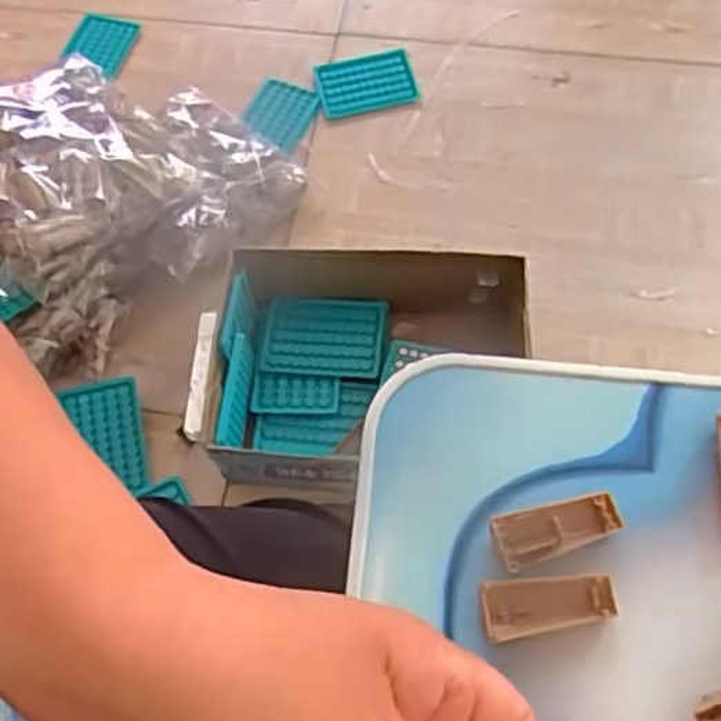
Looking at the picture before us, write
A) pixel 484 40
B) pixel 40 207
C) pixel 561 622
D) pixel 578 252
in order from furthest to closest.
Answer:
pixel 484 40 > pixel 578 252 > pixel 40 207 > pixel 561 622

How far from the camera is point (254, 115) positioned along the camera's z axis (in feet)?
3.78

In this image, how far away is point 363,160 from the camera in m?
1.07

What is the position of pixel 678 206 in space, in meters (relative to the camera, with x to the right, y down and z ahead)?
(0.400, -0.196, 1.036)

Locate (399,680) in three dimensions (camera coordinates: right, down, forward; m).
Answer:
(0.010, 0.083, 0.213)

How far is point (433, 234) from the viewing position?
102.7 cm

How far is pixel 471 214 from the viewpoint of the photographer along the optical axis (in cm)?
103.6

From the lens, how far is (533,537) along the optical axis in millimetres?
324

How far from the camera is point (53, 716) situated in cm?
21.0

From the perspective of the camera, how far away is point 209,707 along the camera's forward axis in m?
0.19

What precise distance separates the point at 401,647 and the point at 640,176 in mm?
965

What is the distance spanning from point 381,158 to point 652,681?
2.841ft

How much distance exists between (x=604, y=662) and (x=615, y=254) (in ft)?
2.52

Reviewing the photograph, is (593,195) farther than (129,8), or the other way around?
(129,8)

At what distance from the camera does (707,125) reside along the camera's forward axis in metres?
1.11

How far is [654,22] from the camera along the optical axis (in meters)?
1.21

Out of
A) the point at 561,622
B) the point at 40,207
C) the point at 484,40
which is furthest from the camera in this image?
the point at 484,40

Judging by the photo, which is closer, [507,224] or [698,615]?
[698,615]

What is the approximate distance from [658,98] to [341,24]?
1.530 feet

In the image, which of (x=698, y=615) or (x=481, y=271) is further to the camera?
(x=481, y=271)

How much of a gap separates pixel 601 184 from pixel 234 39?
588 mm

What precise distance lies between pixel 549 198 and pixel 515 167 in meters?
0.06

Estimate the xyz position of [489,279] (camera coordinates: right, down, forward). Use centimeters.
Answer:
(13.5, -8.6, 85.4)
